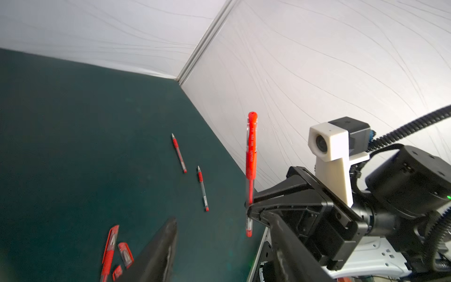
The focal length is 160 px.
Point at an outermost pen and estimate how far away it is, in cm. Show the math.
Pixel: (174, 140)
Edges: (172, 133), (185, 173)
Size in pixels = sqrt((185 - 172)**2 + (173 - 133)**2) = 42 px
Actual size ~ 13.1 cm
Distance from the camera = focal length * actual size / size in pixels = 160 * 13.1 / 42 = 49.9 cm
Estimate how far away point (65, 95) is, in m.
0.358
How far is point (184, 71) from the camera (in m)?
0.777
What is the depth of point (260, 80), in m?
0.639
